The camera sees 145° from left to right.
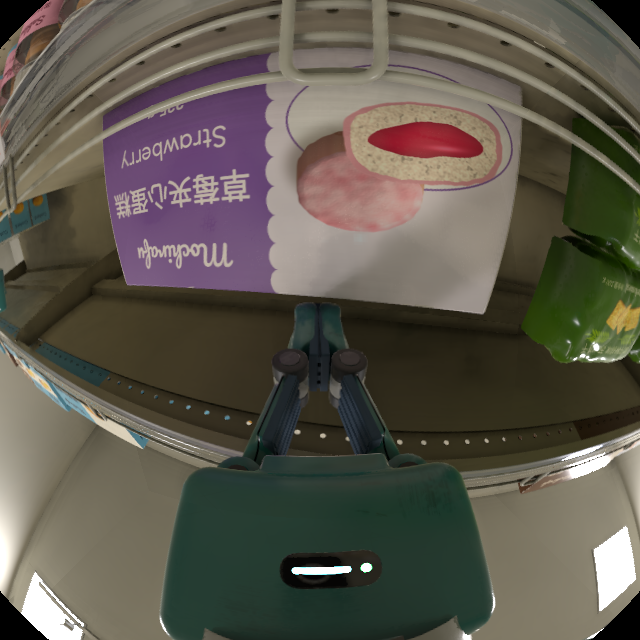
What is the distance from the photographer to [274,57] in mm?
66

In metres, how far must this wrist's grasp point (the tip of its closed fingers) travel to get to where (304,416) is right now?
0.09

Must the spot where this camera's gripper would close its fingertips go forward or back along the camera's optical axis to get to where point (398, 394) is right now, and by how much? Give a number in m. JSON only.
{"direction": "forward", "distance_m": 0.076}

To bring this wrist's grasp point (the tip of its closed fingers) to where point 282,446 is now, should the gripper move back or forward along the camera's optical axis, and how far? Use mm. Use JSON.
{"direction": "back", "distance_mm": 55}

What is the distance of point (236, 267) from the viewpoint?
4.99 inches

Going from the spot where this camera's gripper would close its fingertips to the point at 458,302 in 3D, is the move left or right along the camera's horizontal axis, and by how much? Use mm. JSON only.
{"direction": "right", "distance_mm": 73}

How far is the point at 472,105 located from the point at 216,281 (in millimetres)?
157

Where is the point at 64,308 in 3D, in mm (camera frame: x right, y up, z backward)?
(-488, 22, -305)

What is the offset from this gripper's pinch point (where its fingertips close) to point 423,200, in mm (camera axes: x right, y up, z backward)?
(46, 60, 41)

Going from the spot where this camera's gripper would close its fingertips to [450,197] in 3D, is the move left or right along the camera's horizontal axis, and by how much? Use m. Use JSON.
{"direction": "right", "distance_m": 0.059}

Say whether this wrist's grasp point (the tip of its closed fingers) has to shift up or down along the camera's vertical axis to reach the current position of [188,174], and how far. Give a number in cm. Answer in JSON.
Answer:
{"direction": "up", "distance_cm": 8.2}

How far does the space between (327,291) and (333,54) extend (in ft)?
0.38

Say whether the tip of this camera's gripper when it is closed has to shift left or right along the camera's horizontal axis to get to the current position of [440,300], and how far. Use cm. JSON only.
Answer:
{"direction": "right", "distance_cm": 6.3}

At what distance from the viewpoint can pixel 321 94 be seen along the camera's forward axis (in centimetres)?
7.6

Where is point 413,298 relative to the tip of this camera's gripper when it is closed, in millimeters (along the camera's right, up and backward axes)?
(48, 19, 15)

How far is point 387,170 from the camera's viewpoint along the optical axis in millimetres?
91

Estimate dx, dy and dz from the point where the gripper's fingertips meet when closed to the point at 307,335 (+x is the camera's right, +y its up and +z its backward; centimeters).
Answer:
(-0.4, 0.1, 2.2)

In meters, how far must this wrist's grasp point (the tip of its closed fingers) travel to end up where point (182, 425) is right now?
0.12

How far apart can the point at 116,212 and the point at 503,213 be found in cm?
22.0

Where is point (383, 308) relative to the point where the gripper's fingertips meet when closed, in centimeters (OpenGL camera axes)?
(8.0, 2.2, -17.0)
